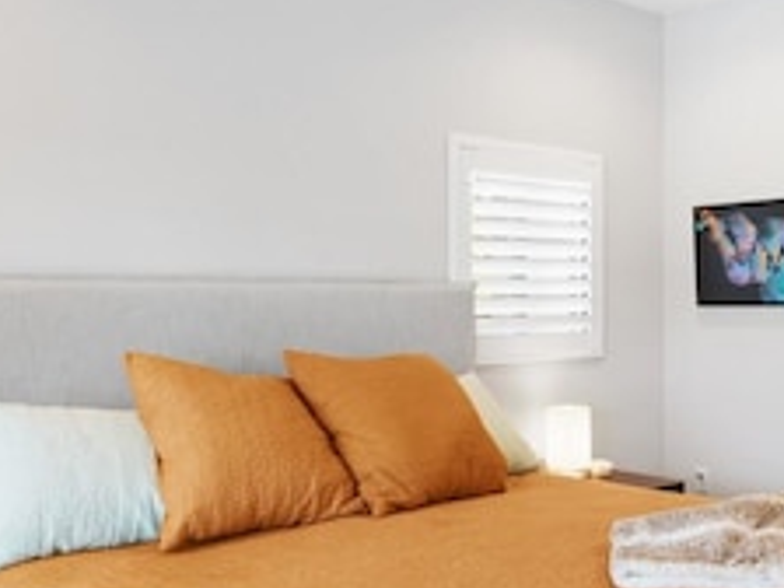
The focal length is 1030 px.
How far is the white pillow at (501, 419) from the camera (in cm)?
363.9
